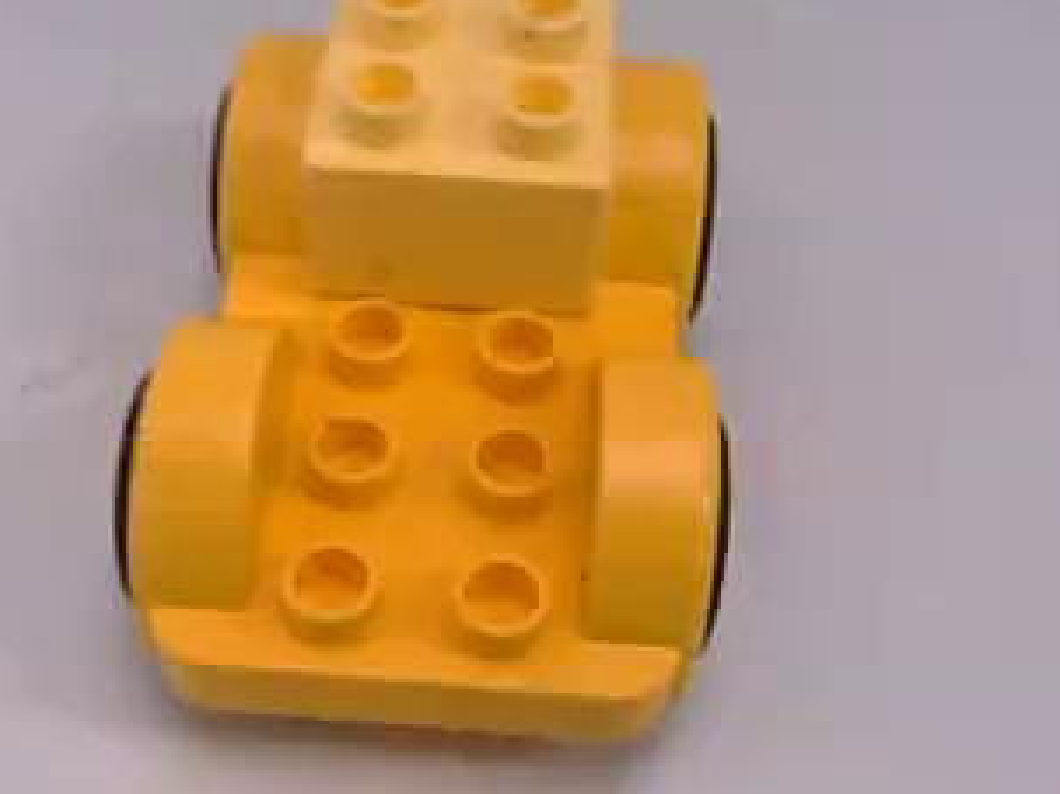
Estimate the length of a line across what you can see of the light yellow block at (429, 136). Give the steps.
True size ≈ 3.1 cm
Edges: (309, 128), (609, 150)
Size in pixels = sqrt((609 - 309)^2 + (150 - 128)^2) = 301 px
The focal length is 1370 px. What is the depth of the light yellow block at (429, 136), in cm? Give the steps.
Distance from the camera = focal length * true size / size in pixels = 1370 * 3.1 / 301 = 14.1 cm
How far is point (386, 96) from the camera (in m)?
0.145
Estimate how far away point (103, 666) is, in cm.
15.0
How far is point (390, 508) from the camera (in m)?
0.136
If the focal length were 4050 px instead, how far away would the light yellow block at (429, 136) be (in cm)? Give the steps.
Distance from the camera = focal length * true size / size in pixels = 4050 * 3.1 / 301 = 41.7 cm
